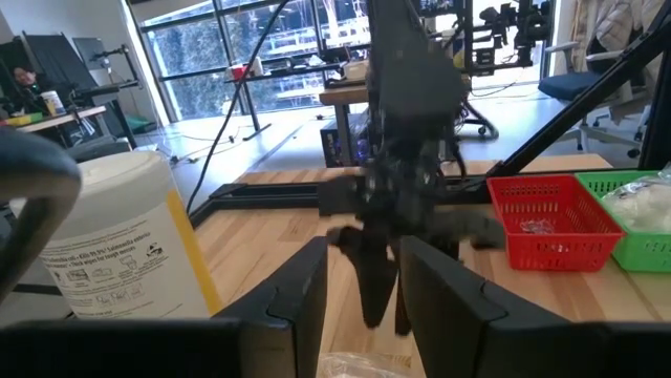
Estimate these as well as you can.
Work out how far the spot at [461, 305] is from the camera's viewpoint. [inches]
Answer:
2.6in
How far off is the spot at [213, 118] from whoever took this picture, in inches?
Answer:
201.0in
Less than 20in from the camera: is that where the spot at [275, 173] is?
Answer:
no
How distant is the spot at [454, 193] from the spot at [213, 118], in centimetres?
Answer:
512.4cm
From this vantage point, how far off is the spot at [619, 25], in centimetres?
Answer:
240.7cm
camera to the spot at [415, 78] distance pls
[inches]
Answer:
9.9in
